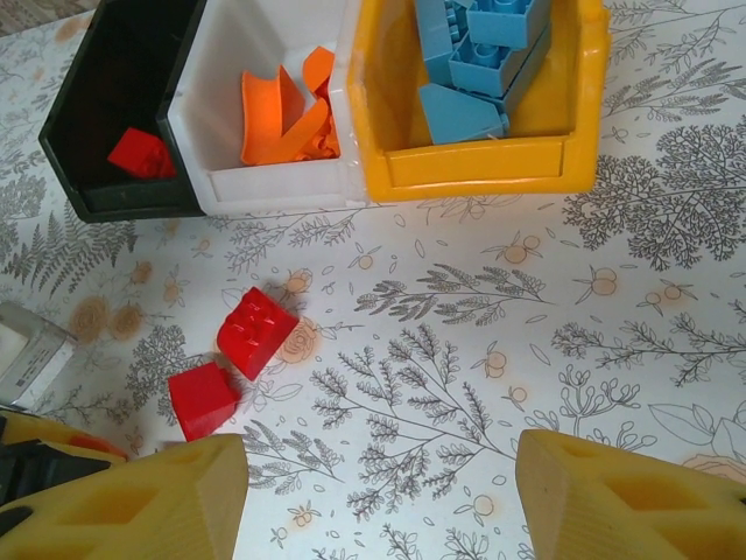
Prompt: Would the black bin located at (82, 128) be right of centre in a horizontally flipped copy of this image?
Response: yes

Prompt: Suppose the planner mirrors the frame horizontally. Which side, right or left, holds the white bin located at (222, 105)?
Response: right

Prompt: Which side should I shove the black bin located at (82, 128) from, left or right, so it slides out of the frame across the closer side edge?
Response: right

